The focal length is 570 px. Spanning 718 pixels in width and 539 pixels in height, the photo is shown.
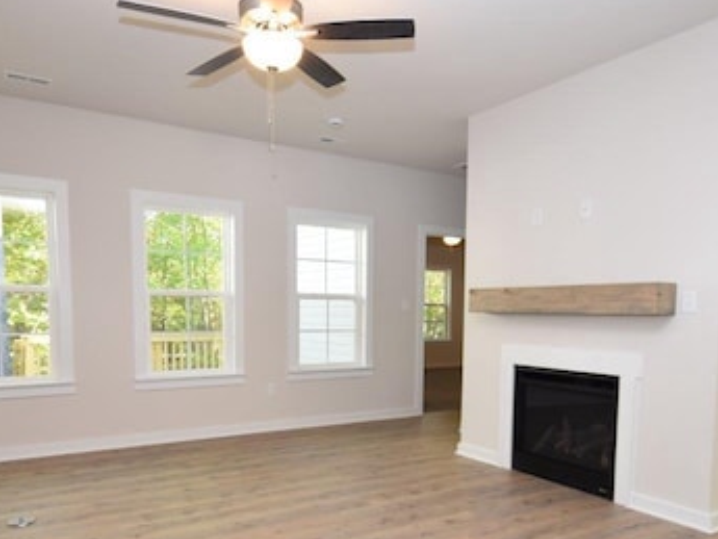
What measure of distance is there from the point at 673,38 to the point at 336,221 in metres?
3.57

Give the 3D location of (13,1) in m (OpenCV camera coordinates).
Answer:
(-1.77, -1.36, 3.24)

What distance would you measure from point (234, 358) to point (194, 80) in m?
2.56

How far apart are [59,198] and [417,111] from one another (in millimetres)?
2994

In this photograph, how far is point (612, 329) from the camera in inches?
141

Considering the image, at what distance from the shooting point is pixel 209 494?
3.70 m

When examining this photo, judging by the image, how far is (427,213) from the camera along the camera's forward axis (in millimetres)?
6784

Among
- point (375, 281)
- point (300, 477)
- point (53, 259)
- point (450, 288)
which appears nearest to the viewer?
point (300, 477)

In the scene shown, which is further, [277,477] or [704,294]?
[277,477]

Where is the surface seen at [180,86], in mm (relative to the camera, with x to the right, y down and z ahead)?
(-1272, -1284, 4376)

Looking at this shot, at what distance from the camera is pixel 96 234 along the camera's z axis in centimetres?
501

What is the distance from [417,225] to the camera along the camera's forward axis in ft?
22.0

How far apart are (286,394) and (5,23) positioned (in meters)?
3.70

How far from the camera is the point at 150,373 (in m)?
5.16

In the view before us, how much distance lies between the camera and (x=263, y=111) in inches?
192

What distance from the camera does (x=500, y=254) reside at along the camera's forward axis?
14.7 ft

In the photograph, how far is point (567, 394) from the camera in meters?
3.89

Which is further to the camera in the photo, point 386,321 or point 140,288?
point 386,321

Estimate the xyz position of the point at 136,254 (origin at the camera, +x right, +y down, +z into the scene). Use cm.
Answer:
(-193, -10, 516)

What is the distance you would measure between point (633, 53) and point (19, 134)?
4.49m

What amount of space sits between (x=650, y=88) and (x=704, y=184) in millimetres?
701

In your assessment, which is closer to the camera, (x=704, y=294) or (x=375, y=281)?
(x=704, y=294)

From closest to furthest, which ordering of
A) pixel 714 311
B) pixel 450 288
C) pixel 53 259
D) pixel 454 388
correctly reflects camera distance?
pixel 714 311 < pixel 53 259 < pixel 454 388 < pixel 450 288
